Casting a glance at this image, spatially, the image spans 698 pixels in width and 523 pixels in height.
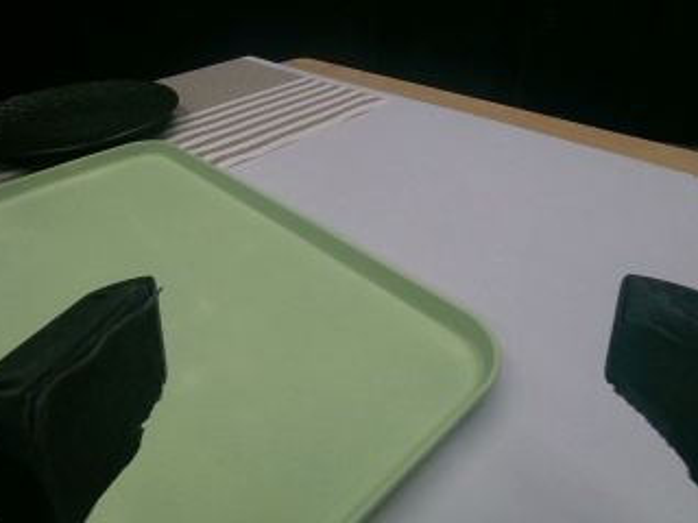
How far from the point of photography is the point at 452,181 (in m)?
0.38

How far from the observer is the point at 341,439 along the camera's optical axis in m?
0.20

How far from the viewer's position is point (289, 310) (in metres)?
0.26

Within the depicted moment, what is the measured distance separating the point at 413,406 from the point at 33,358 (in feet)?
0.56

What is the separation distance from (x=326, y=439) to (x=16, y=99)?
1.811 feet

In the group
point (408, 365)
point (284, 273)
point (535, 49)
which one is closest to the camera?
point (408, 365)

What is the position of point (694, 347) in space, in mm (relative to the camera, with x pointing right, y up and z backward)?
(52, -13, -71)

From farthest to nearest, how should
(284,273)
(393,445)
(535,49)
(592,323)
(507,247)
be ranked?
(535,49), (507,247), (284,273), (592,323), (393,445)

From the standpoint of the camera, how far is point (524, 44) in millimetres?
1421

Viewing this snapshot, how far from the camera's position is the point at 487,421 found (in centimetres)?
20.4

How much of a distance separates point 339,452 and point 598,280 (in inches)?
7.27

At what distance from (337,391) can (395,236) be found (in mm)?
134

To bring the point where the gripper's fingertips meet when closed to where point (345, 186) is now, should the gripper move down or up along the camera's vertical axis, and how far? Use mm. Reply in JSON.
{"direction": "up", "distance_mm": 66}

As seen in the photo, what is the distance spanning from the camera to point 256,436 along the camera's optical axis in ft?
0.65

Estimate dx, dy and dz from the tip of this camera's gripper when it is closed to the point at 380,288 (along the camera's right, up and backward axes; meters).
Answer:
(0.011, -0.009, -0.155)

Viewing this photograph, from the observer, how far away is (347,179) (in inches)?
15.18

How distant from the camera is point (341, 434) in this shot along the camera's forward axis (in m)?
0.20

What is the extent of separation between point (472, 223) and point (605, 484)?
0.19 m

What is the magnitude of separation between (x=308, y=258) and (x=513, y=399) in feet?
0.47

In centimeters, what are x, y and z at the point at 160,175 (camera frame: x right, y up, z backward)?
(-15.8, 7.2, -39.5)

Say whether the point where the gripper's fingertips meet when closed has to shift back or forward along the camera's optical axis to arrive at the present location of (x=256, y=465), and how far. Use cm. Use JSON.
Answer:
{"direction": "forward", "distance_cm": 7.4}

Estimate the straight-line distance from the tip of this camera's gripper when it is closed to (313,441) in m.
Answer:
0.11

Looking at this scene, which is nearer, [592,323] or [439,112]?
[592,323]

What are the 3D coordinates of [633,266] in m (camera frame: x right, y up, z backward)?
(0.171, -0.003, -0.286)

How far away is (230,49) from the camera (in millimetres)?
893

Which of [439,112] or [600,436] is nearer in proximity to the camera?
[600,436]

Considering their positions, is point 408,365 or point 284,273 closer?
point 408,365
